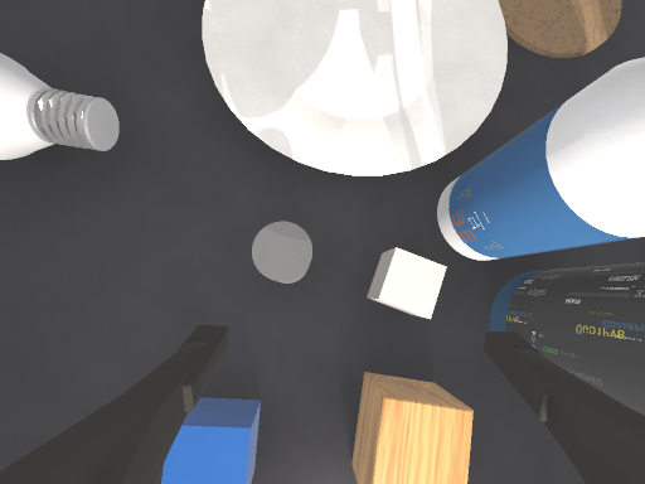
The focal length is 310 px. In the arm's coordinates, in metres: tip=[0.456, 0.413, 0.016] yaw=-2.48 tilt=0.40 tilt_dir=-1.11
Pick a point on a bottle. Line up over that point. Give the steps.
Bottle: pixel (558, 178)
Going straight down, the gripper lands at: (334, 319)
Error right in the picture ≈ 0.062 m
Error up in the picture ≈ 0.053 m
Picture right, in the arm's axes = (cos(yaw), sin(yaw)) = (cos(-2.48), sin(-2.48)) = (-0.789, -0.614)
Picture up, in the arm's axes = (-sin(yaw), cos(yaw)) = (0.614, -0.789)
Move = error right × picture right + error up × picture up = 0.062 × (-0.789, -0.614) + 0.053 × (0.614, -0.789) = (-0.016, -0.080) m
New position = tip + move = (0.456, 0.413) + (-0.016, -0.080) = (0.440, 0.333) m
Length of the move = √((-0.016)² + (-0.080)²) = 0.082 m
Lined up already (within 0.02 m)? 0.082 ≥ 0.02, so no
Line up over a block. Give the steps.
Block: pixel (411, 434)
Going straight down, the gripper lands at: (334, 319)
Error right in the picture ≈ 0.028 m
Error up in the picture ≈ -0.042 m
Picture right, in the arm's axes = (cos(yaw), sin(yaw)) = (cos(-2.48), sin(-2.48)) = (-0.789, -0.614)
Picture up, in the arm's axes = (-sin(yaw), cos(yaw)) = (0.614, -0.789)
Move = error right × picture right + error up × picture up = 0.028 × (-0.789, -0.614) + (-0.042) × (0.614, -0.789) = (-0.048, 0.016) m
New position = tip + move = (0.456, 0.413) + (-0.048, 0.016) = (0.408, 0.429) m
Length of the move = √((-0.048)² + 0.016²) = 0.051 m
Lined up already (within 0.02 m)? 0.051 ≥ 0.02, so no
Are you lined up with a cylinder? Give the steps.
Cylinder: pixel (282, 252)
Going straight down, the gripper lands at: (334, 319)
Error right in the picture ≈ -0.027 m
Error up in the picture ≈ 0.030 m
Picture right, in the arm's axes = (cos(yaw), sin(yaw)) = (cos(-2.48), sin(-2.48)) = (-0.789, -0.614)
Picture up, in the arm's axes = (-sin(yaw), cos(yaw)) = (0.614, -0.789)
Move = error right × picture right + error up × picture up = -0.027 × (-0.789, -0.614) + 0.030 × (0.614, -0.789) = (0.040, -0.007) m
New position = tip + move = (0.456, 0.413) + (0.040, -0.007) = (0.496, 0.406) m
Length of the move = √(0.040² + (-0.007)²) = 0.041 m
Lined up (within 0.02 m)? 0.041 ≥ 0.02, so no
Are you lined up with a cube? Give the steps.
Cube: pixel (407, 282)
Going straight down, the gripper lands at: (334, 319)
Error right in the picture ≈ 0.032 m
Error up in the picture ≈ 0.020 m
Picture right, in the arm's axes = (cos(yaw), sin(yaw)) = (cos(-2.48), sin(-2.48)) = (-0.789, -0.614)
Picture up, in the arm's axes = (-sin(yaw), cos(yaw)) = (0.614, -0.789)
Move = error right × picture right + error up × picture up = 0.032 × (-0.789, -0.614) + 0.020 × (0.614, -0.789) = (-0.013, -0.035) m
New position = tip + move = (0.456, 0.413) + (-0.013, -0.035) = (0.443, 0.378) m
Length of the move = √((-0.013)² + (-0.035)²) = 0.037 m
Lined up (within 0.02 m)? 0.037 ≥ 0.02, so no
